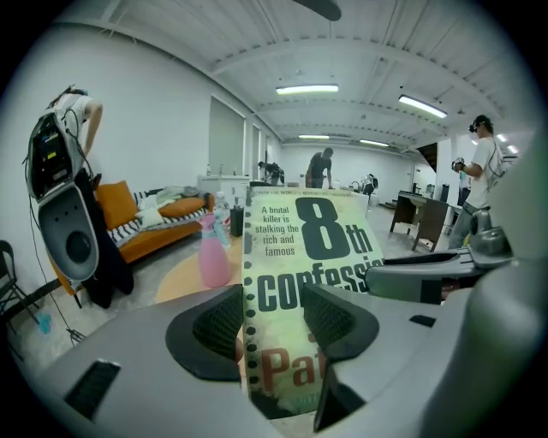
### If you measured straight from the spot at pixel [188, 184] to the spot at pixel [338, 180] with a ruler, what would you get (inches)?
229.6

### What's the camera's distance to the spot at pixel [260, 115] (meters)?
3.348

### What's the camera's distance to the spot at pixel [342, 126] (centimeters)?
376.4

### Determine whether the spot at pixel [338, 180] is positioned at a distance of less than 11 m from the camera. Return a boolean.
true

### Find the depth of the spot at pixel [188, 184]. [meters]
1.896

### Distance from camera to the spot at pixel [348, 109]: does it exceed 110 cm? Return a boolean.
true

